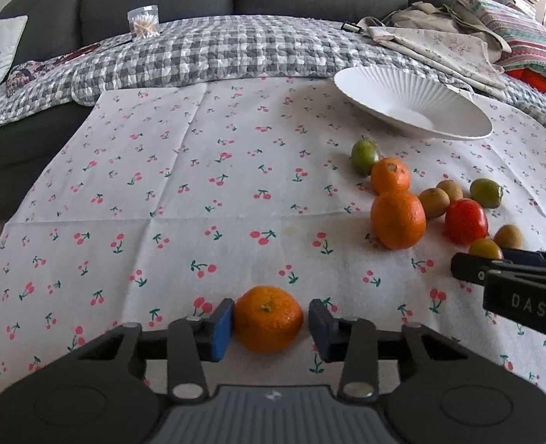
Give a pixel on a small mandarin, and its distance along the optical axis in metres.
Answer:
[268,318], 0.132 metres

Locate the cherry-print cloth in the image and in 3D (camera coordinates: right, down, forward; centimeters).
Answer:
(198, 194), at (-6.1, -2.3, 23.4)

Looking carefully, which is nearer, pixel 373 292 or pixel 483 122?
pixel 373 292

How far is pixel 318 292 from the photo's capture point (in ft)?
0.56

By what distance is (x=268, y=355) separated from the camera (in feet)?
0.47

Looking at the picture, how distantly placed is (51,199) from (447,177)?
0.41 metres

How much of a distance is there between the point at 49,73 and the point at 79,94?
26.3 centimetres

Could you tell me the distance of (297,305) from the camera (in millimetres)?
141

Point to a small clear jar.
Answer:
(144, 20)

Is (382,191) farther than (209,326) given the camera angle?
Yes

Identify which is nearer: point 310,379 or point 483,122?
point 310,379

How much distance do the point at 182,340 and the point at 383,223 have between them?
142 millimetres

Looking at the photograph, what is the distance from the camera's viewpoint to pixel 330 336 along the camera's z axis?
0.325 feet

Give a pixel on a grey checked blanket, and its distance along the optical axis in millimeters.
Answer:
[217, 57], 401 millimeters

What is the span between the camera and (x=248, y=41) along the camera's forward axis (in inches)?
16.22

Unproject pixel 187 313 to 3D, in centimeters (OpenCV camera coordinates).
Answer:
(-5.1, 5.4, 16.1)

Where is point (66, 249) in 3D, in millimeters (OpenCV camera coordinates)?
(-168, 20, 193)

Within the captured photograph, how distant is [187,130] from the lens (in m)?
0.31

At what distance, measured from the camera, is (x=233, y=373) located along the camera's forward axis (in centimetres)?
13.7

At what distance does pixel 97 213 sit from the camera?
220 millimetres

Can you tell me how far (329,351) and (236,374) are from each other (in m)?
0.07
